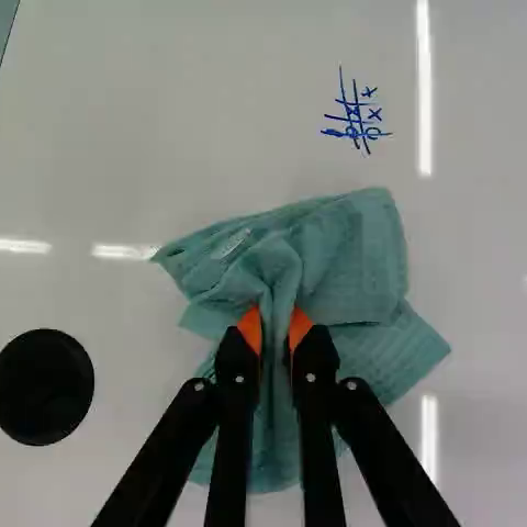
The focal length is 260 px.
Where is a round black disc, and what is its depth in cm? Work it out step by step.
Location: (42, 378)
Edges: (41, 329), (41, 445)
Apparent span = 445 − 329 = 116 px
True span ≈ 9.1 cm
Depth = focal length × true span ÷ apparent span = 260 × 9.1 ÷ 116 = 20.4 cm
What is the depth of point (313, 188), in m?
0.227
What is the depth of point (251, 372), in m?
0.127
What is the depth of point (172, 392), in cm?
20.7
